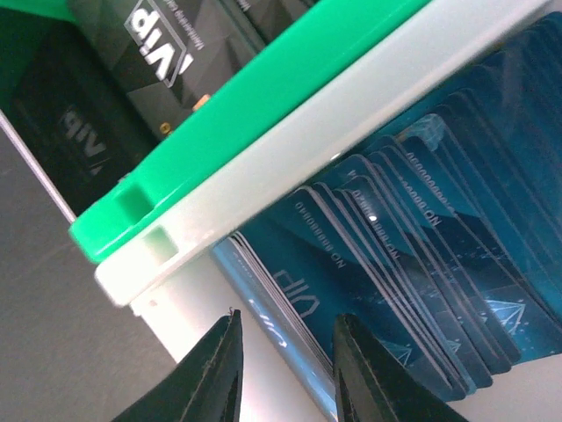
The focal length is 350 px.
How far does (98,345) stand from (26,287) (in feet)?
0.167

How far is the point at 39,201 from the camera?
171 mm

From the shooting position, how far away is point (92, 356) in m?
0.180

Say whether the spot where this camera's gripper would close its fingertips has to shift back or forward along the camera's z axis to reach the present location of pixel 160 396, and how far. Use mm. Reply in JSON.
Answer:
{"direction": "back", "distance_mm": 41}

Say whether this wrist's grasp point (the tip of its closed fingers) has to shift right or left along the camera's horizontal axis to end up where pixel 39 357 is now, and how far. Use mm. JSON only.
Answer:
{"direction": "left", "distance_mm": 135}

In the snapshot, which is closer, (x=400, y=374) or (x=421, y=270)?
(x=400, y=374)

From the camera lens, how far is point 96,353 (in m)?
0.179

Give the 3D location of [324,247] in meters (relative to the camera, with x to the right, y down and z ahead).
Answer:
(0.014, 0.011, 0.104)

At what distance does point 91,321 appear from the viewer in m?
0.176

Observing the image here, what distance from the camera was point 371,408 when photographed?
0.061 metres

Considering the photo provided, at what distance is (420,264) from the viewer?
4.10 inches

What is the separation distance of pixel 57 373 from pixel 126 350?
0.050m

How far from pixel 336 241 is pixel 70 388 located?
179mm

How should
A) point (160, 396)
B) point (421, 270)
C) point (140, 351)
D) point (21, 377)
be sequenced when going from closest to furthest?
1. point (160, 396)
2. point (421, 270)
3. point (140, 351)
4. point (21, 377)

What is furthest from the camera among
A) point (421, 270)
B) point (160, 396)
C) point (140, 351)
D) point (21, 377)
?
point (21, 377)

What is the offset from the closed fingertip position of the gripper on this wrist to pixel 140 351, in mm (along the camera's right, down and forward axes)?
(-72, 37, 77)

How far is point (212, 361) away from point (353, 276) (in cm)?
5.3

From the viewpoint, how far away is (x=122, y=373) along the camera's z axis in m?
0.177

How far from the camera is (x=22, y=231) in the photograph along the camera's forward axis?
17.7 cm

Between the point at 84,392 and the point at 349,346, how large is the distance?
0.579ft

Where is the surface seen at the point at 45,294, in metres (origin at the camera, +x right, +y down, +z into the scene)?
(-0.123, 0.043, 0.180)

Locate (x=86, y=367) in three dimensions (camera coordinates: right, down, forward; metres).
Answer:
(-0.102, 0.083, 0.182)

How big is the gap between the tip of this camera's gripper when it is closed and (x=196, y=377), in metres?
0.040

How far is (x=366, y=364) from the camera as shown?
64mm

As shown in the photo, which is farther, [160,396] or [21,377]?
[21,377]

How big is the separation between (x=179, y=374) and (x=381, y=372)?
0.036m

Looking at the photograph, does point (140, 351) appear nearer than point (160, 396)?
No
